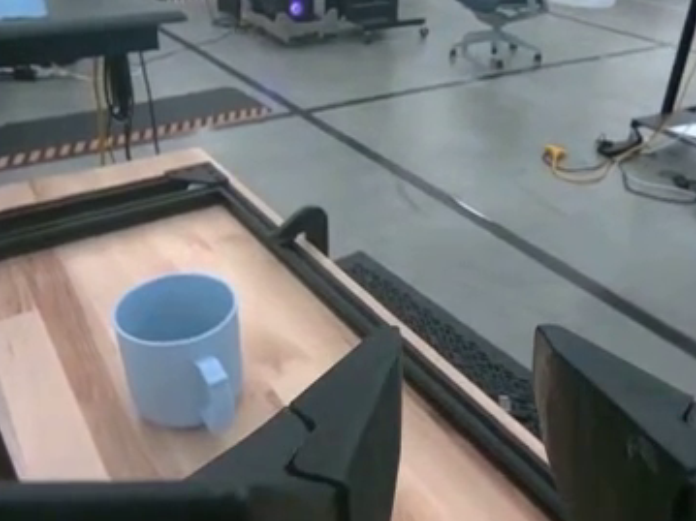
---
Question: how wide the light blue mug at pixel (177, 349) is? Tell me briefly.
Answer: 0.079 metres

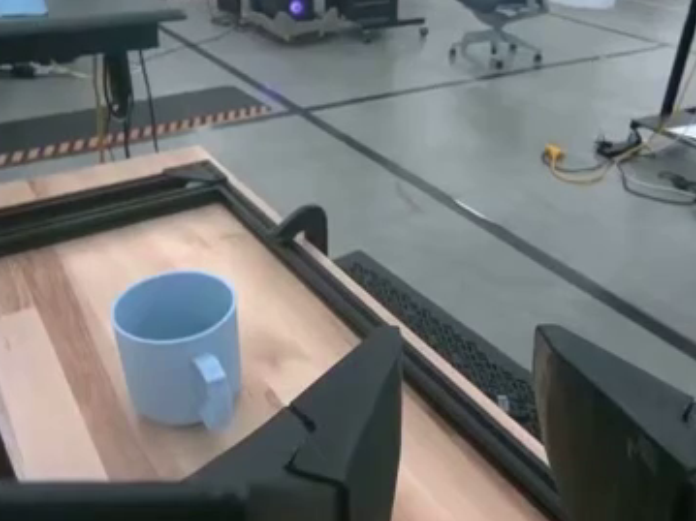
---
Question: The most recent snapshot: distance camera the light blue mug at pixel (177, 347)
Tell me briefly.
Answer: Depth: 0.414 metres.

